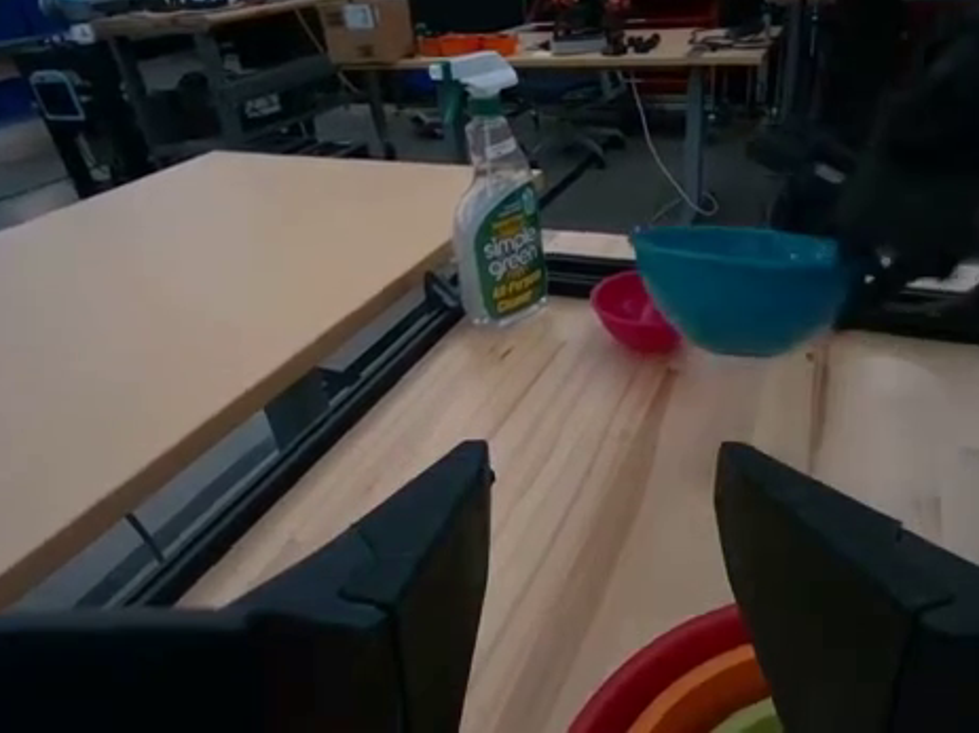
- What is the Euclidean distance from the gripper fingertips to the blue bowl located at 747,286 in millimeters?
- 291 mm
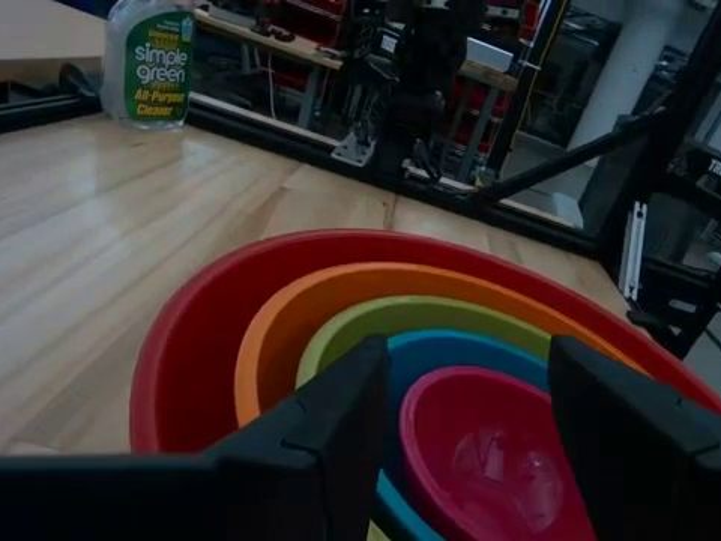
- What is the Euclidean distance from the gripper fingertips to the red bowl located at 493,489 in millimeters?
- 158 mm
